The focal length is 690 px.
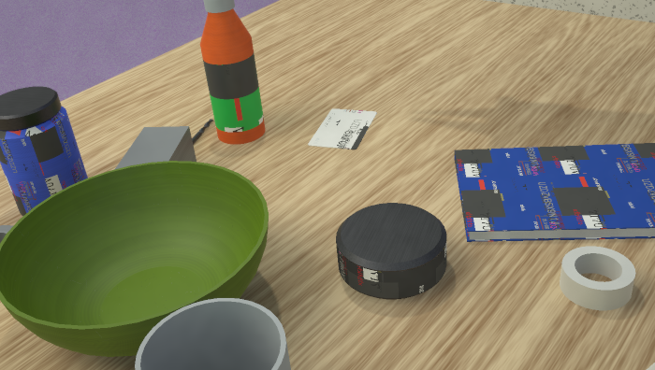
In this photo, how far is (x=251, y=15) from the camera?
43.33 inches

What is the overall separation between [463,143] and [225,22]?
0.27 m

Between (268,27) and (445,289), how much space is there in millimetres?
640

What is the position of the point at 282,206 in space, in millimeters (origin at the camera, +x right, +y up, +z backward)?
(-42, -19, -633)

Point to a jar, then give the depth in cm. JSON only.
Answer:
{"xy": [34, 144], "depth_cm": 59.6}

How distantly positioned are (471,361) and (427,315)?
51mm

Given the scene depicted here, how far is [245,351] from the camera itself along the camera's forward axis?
431mm

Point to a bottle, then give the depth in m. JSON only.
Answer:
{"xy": [230, 72], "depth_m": 0.695}

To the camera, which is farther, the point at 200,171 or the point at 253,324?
the point at 200,171

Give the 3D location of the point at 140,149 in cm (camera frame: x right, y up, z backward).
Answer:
(-17.8, 3.4, -65.0)

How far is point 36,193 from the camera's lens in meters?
0.62

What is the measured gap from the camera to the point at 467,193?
60.5cm

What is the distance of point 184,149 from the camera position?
66.9 centimetres

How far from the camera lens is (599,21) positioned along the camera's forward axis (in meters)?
0.94

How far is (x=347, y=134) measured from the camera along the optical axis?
73.7 cm

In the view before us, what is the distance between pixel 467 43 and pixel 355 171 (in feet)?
1.13

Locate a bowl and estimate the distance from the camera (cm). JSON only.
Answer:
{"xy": [130, 253], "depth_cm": 57.3}

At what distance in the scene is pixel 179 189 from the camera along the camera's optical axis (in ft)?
1.91
